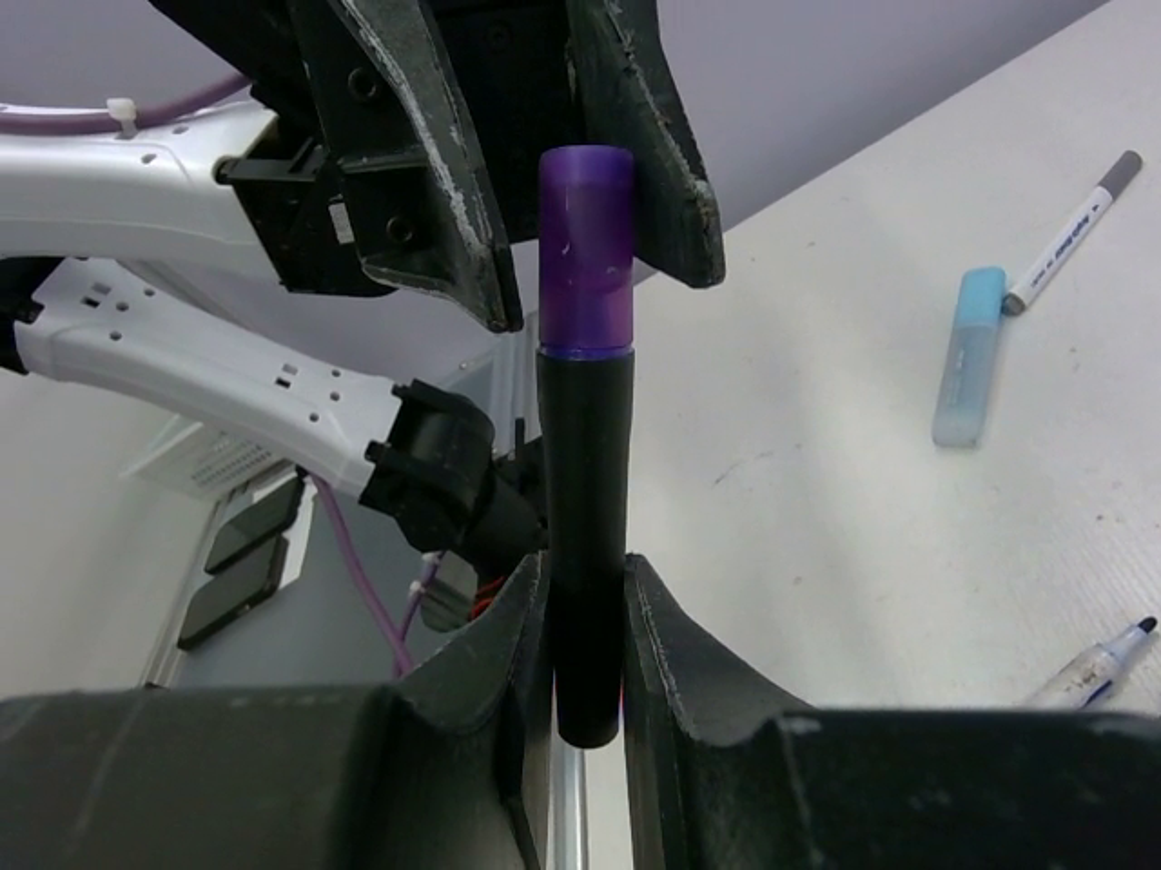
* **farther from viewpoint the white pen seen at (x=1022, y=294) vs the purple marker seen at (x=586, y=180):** The white pen
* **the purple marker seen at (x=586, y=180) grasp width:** 0.5 inches
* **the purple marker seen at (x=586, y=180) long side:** 4.0 inches
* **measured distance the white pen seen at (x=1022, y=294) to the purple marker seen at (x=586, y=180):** 15.2 inches
